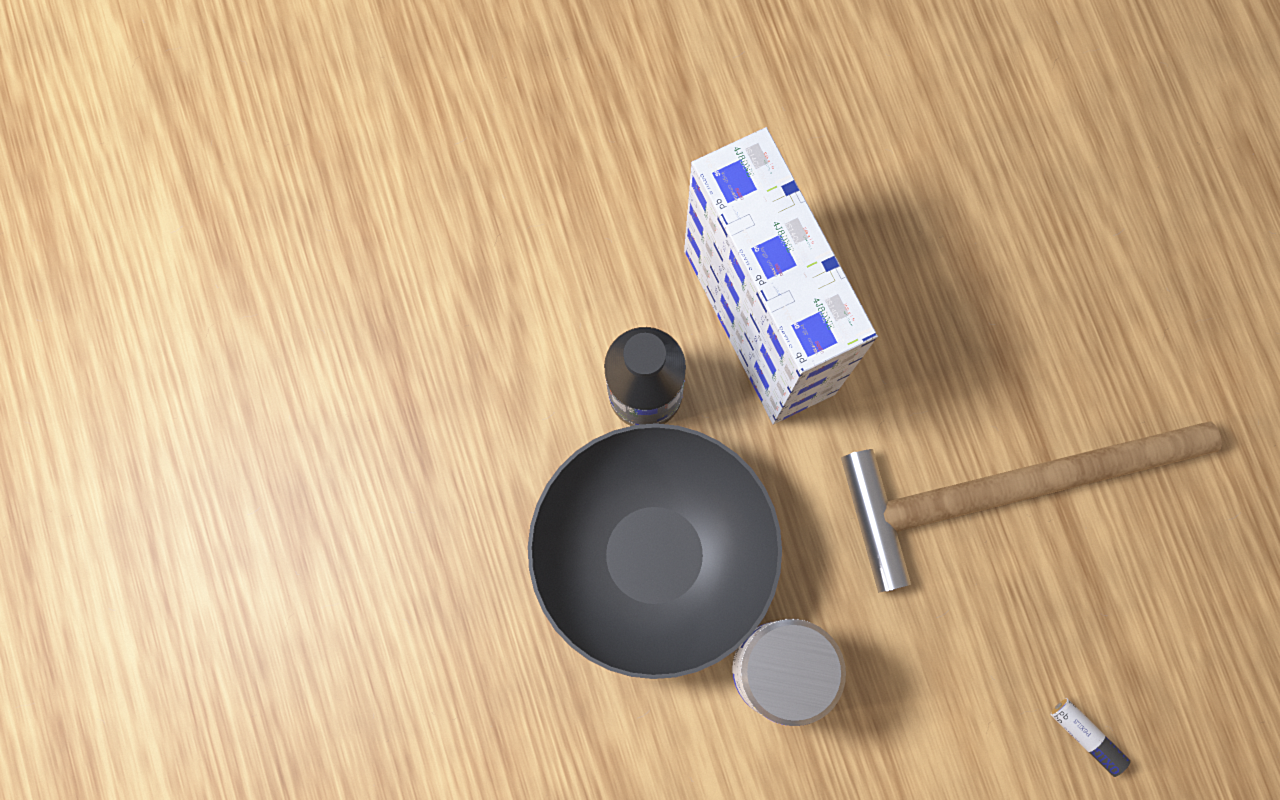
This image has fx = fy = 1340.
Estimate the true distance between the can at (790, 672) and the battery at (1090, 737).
25.9cm

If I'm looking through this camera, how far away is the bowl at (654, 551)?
106.5cm

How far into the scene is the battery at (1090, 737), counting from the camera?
102.3cm

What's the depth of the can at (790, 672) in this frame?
94.3cm

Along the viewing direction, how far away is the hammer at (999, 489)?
105.0cm

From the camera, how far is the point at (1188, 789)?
103.3cm

